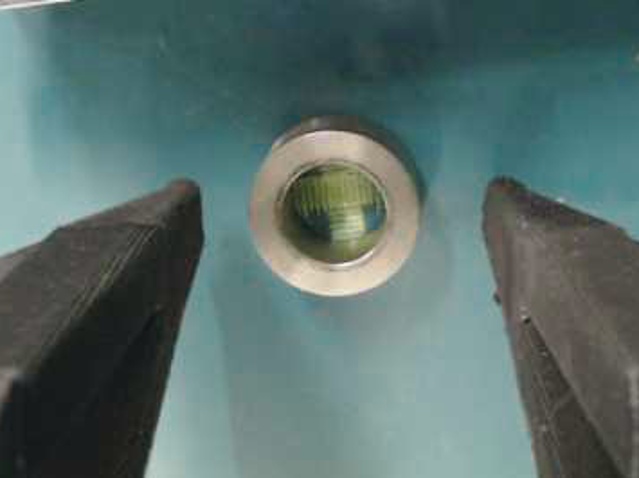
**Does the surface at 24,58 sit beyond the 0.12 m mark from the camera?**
Yep

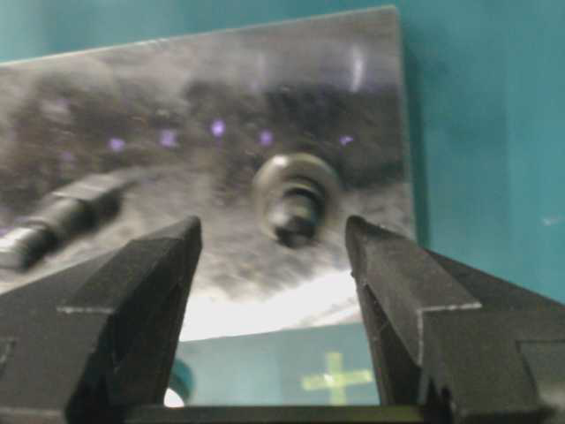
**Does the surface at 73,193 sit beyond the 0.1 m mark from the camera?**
Yep

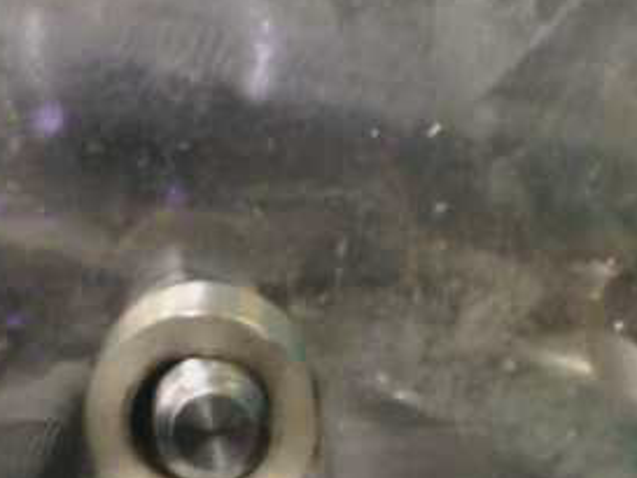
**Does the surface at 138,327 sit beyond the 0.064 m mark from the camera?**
Yep

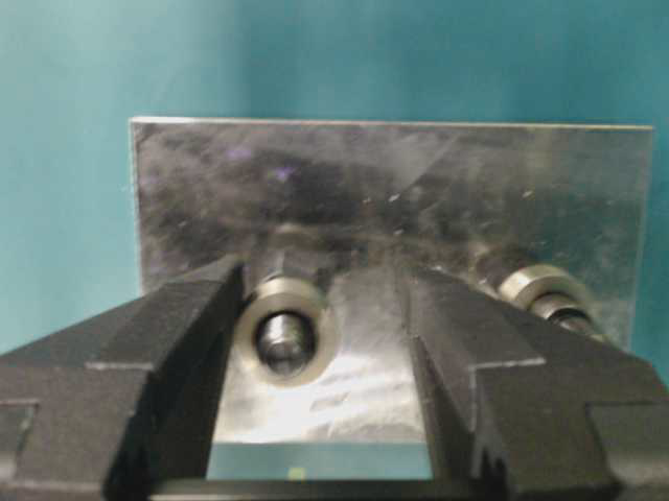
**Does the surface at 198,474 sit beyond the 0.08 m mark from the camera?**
Yep

